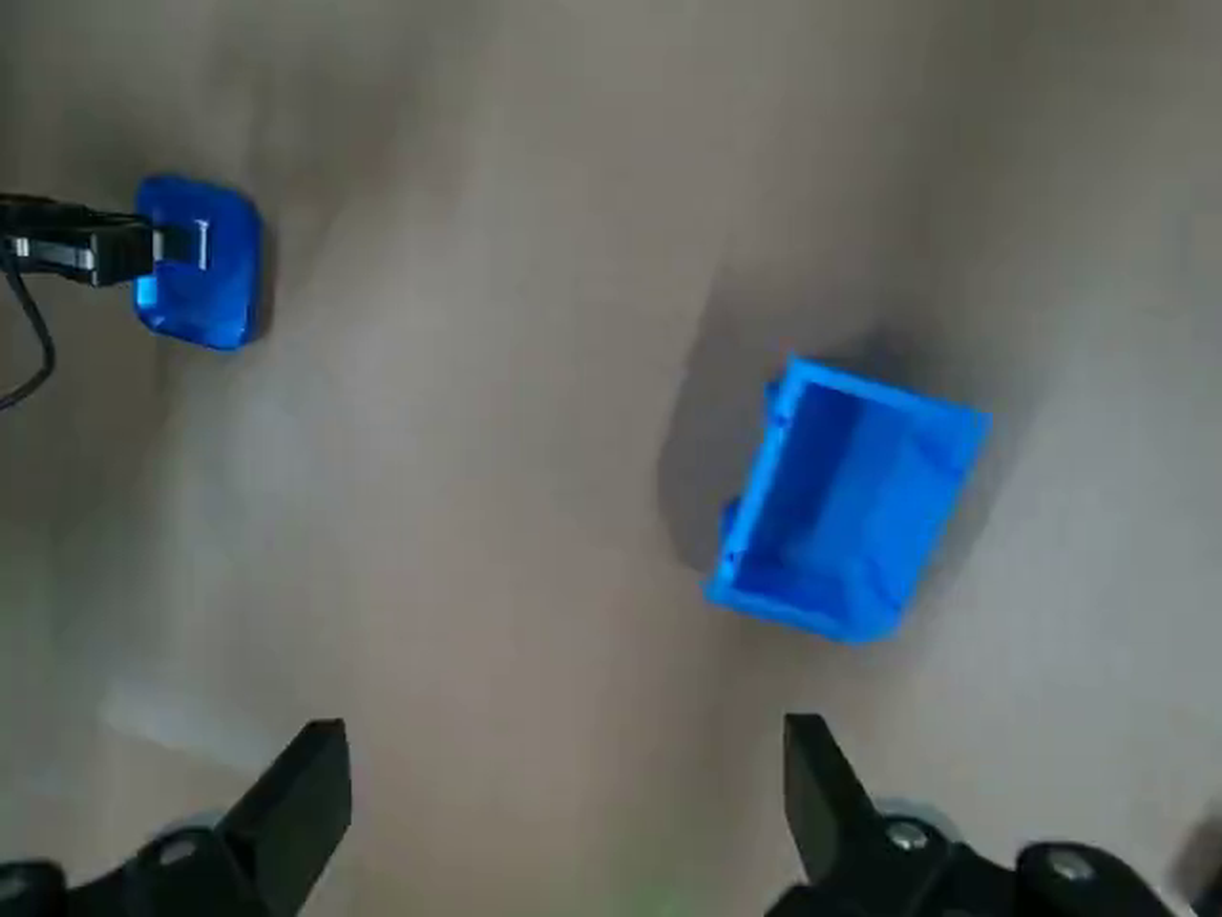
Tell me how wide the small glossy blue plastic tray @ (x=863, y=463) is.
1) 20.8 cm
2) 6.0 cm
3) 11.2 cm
3
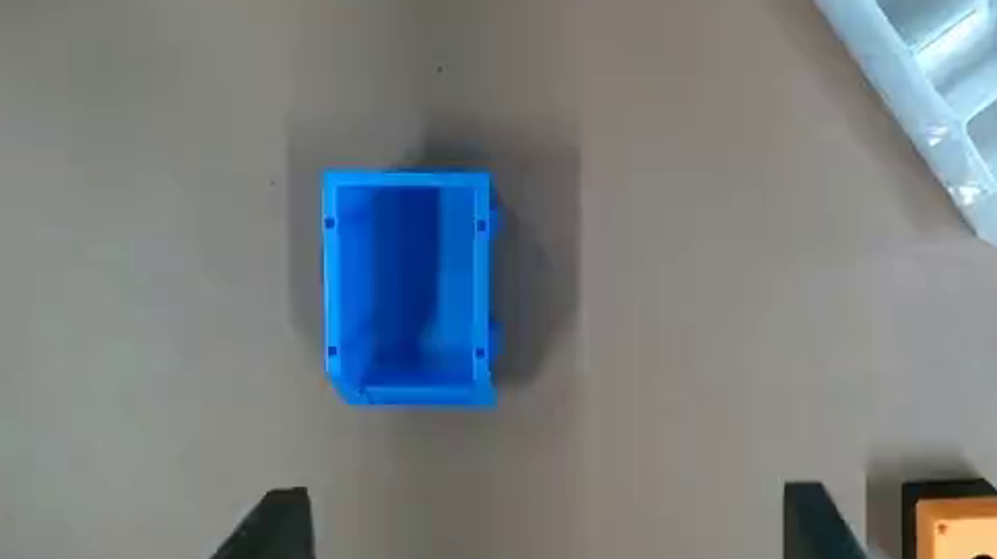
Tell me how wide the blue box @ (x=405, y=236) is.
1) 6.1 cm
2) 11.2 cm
2
